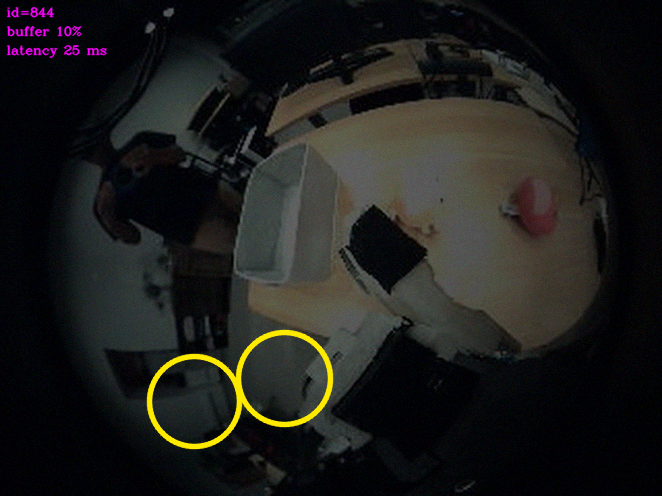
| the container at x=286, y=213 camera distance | 54.7 centimeters |
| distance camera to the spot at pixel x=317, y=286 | 44.2 centimeters |
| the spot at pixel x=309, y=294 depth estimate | 45.2 centimeters |
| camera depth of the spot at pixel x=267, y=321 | 160.3 centimeters |
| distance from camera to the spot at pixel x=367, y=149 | 43.4 centimeters |
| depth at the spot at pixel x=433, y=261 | 30.6 centimeters |
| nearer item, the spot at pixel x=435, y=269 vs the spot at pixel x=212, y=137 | The spot at pixel x=435, y=269 |
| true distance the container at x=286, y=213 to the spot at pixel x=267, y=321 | 154.3 centimeters |
